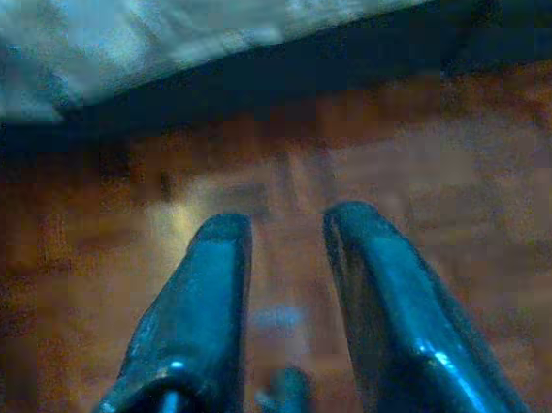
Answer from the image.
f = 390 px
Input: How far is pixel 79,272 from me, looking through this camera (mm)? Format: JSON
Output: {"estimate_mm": 767}
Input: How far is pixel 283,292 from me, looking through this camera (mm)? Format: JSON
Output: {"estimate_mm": 684}
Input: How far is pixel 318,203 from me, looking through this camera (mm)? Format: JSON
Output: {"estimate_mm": 698}
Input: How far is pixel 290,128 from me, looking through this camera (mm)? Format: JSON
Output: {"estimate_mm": 730}
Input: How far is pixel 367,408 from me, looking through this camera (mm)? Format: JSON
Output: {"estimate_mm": 73}
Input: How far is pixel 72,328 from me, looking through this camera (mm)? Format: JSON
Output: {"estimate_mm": 763}
